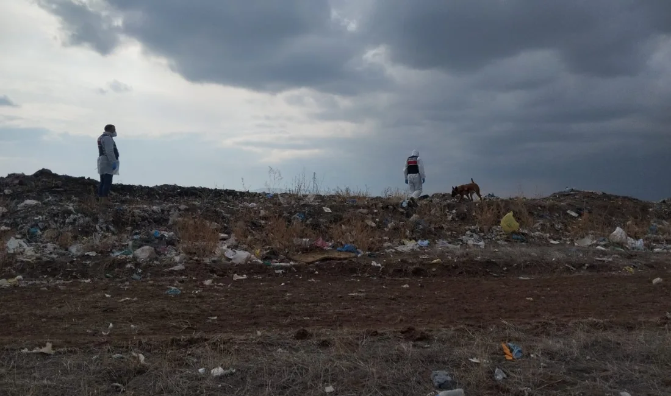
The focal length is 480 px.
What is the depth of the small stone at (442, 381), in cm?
273.2
